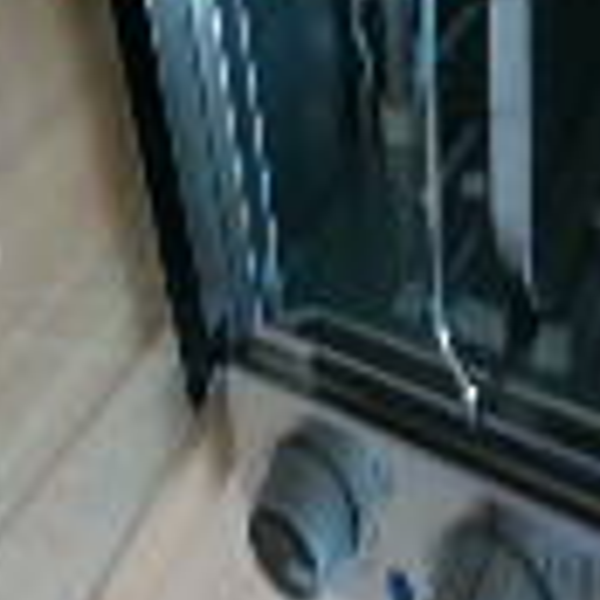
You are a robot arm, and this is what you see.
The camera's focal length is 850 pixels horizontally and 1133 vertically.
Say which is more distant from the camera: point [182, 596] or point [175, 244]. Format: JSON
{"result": "point [182, 596]"}
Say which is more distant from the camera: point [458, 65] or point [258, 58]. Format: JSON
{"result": "point [258, 58]"}
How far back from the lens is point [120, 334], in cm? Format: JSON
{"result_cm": 27.2}
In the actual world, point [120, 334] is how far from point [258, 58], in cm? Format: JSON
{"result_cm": 7.9}
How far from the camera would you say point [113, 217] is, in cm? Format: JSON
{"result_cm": 26.0}
